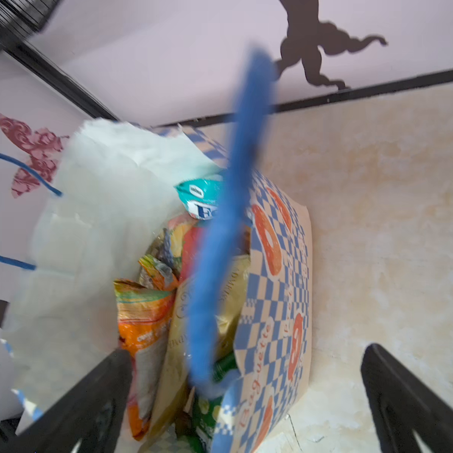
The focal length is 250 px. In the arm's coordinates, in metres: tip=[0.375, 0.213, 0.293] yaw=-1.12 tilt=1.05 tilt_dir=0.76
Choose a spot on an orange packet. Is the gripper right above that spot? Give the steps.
Orange packet: pixel (145, 313)
Spot straight below the gripper: (353, 367)
Gap right in the picture ≈ -0.164 m
Gap up in the picture ≈ 0.040 m
Picture right, in the arm's axes = (cos(yaw), sin(yaw)) = (cos(-1.12), sin(-1.12)) = (0.436, -0.900)
Picture up, in the arm's axes = (-sin(yaw), cos(yaw)) = (0.900, 0.436)
Move = gap right * picture right + gap up * picture up = -0.164 * (0.436, -0.900) + 0.040 * (0.900, 0.436) = (-0.036, 0.165) m
New position = tip + move = (0.375, 0.213) + (-0.036, 0.165) = (0.339, 0.378) m
Length of the move = sqrt((-0.036)^2 + 0.165^2) = 0.169 m
Lined up (within 0.02 m)? 0.169 >= 0.02, so no
